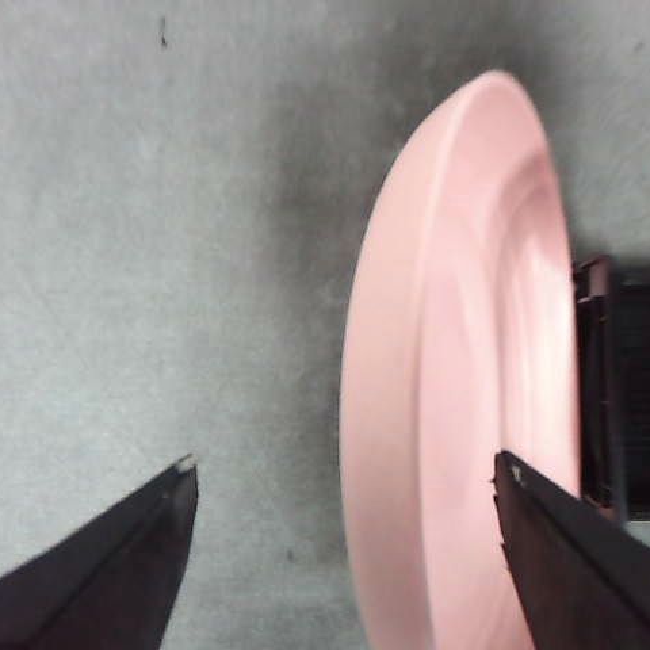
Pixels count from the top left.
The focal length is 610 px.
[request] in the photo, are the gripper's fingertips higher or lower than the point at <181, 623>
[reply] Higher
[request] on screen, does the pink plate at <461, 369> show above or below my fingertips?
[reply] Above
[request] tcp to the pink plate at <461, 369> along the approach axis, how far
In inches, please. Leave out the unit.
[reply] 4.4
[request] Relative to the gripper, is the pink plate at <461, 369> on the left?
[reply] Nope
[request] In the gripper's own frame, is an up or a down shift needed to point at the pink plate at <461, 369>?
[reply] down
